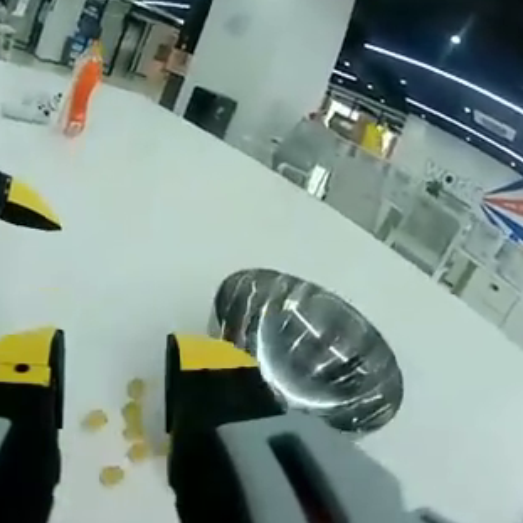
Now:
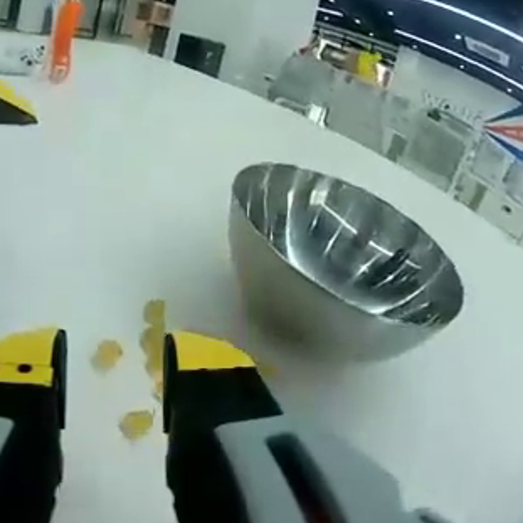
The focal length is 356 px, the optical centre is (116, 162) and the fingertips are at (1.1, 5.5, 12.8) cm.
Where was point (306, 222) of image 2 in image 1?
[278, 323]
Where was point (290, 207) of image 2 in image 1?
[264, 311]
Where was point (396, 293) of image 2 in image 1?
[344, 393]
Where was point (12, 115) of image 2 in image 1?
[40, 222]
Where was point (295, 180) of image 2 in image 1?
[273, 287]
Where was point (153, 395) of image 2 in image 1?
[127, 455]
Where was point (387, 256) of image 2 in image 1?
[342, 361]
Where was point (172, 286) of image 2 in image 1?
[154, 366]
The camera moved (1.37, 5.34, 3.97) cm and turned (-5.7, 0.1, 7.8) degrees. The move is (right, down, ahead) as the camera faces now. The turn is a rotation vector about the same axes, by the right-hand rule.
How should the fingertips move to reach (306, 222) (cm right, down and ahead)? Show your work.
Match in image 1: (278, 323)
Lens distortion: too large to triangulate
Depth by eye: about 26.8 cm
Right of the camera: about 16.1 cm
Down from the camera: about 5.1 cm
Offset = (right, down, depth) - fingertips = (16.1, 5.1, 26.8) - (1.1, 5.5, 12.8) = (15.0, -0.4, 14.0) cm
If I closed now, would that point be between the fingertips? no
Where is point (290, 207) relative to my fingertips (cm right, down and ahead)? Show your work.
Match in image 1: (264, 311)
Lens distortion: too large to triangulate
Depth by eye: about 27.2 cm
Right of the camera: about 14.6 cm
Down from the camera: about 3.8 cm
Offset = (right, down, depth) - fingertips = (14.6, 3.8, 27.2) - (1.1, 5.5, 12.8) = (13.5, -1.7, 14.4) cm
If I closed now, would that point be between the fingertips? no
